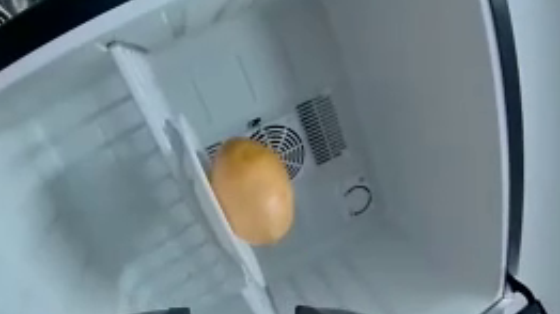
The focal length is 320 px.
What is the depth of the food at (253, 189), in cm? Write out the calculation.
Actual size ≈ 9.0 cm
Edges: (232, 138), (275, 241)
Size in pixels = √((275 - 232)² + (241 - 138)²) = 112 px
Depth = focal length × actual size / size in pixels = 320 × 9.0 / 112 = 25.7 cm
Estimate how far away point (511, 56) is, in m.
0.196
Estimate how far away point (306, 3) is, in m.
0.368
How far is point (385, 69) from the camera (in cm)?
31.9
